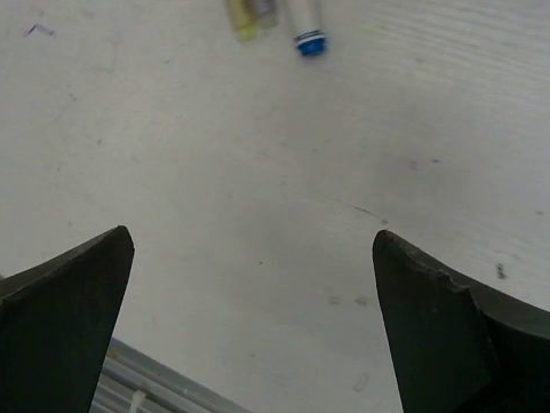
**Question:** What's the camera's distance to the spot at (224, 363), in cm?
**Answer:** 29.5cm

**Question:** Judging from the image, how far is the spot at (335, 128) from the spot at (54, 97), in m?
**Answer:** 0.190m

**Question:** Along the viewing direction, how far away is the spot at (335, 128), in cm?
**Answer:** 23.8cm

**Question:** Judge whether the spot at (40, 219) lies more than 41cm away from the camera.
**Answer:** Nope

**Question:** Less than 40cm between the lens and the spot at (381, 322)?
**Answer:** Yep

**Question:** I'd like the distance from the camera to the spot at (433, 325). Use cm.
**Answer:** 10.0cm

